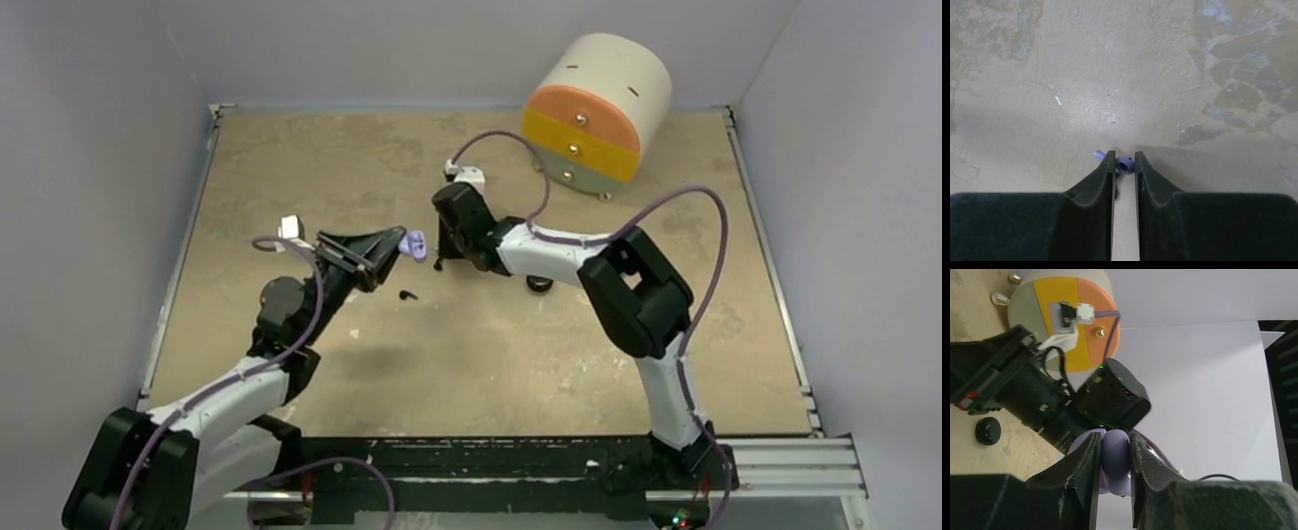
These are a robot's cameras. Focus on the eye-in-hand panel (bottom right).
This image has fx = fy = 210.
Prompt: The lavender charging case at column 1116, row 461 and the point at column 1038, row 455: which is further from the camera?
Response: the point at column 1038, row 455

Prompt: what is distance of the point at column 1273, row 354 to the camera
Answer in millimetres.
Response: 2368 mm

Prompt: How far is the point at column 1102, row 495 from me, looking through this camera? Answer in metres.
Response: 0.778 m

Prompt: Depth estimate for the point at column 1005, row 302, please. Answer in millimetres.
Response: 426 mm

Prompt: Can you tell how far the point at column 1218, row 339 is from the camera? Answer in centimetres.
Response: 94.4 cm

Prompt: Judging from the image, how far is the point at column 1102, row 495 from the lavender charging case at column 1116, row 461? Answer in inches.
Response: 28.4 in

